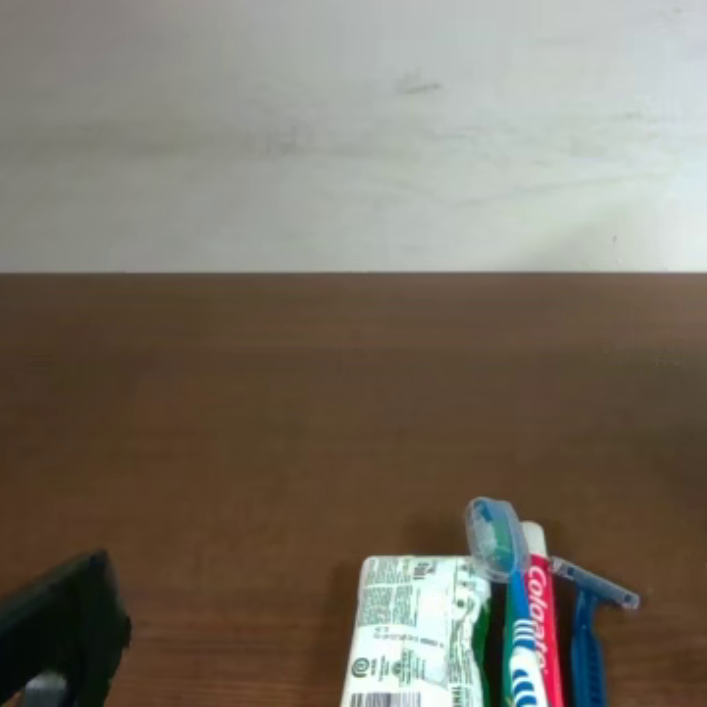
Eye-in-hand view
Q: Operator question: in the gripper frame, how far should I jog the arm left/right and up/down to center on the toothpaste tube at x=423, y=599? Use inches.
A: Left: 0.2 inches and down: 5.2 inches.
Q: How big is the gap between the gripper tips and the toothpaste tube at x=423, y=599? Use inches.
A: ~7.0 inches.
